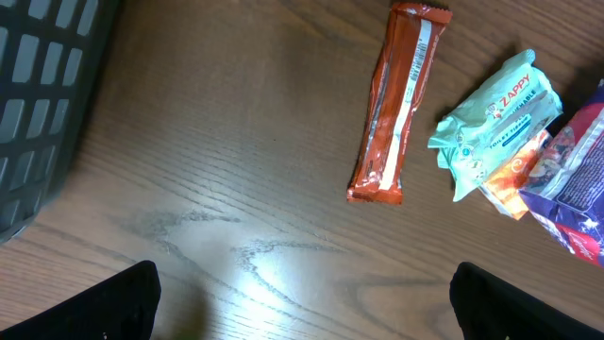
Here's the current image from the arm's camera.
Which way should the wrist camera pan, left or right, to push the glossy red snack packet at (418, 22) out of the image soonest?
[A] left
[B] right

[A] left

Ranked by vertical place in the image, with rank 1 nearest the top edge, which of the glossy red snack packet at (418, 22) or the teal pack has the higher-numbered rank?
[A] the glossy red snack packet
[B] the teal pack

[B] the teal pack

